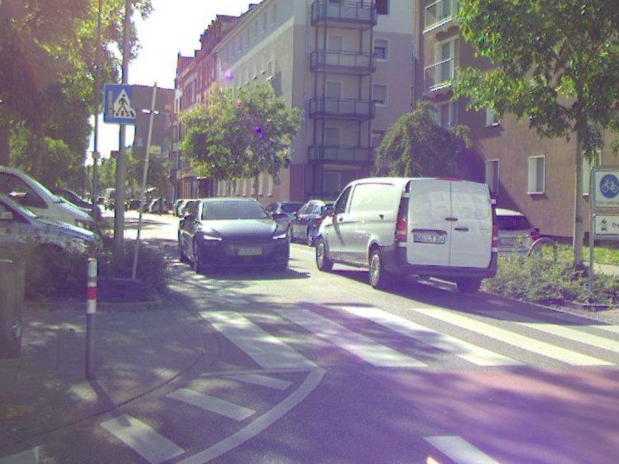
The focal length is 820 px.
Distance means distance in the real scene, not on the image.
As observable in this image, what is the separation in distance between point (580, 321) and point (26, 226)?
331 inches

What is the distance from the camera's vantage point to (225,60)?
7107 centimetres

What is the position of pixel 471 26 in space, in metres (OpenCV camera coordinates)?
(2.76, -3.38, 13.90)

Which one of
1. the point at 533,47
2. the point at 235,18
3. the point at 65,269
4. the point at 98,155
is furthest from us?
the point at 235,18

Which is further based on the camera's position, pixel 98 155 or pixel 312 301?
pixel 98 155

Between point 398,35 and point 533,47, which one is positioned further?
point 398,35

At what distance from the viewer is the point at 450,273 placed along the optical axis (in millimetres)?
12892

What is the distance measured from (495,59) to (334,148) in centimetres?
3520

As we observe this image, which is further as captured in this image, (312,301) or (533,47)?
(533,47)

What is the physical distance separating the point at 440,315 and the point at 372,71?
42891 mm

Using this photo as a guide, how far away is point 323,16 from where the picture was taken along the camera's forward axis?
4931 cm

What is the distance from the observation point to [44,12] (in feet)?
61.4

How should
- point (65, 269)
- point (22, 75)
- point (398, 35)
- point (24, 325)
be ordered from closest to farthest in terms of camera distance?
point (24, 325) → point (22, 75) → point (65, 269) → point (398, 35)

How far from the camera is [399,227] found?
13.0m

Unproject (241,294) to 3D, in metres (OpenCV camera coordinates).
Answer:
(-1.04, 0.91, 12.58)

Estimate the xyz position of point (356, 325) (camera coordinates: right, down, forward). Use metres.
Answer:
(0.55, 1.06, 9.83)

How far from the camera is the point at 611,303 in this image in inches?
502

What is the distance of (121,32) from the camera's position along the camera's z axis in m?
35.6

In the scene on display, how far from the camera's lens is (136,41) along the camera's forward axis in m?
36.2

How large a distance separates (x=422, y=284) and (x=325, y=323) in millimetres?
5336

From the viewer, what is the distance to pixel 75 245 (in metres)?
13.2

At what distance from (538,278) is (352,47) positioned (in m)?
39.8

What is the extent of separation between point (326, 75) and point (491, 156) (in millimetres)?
19482
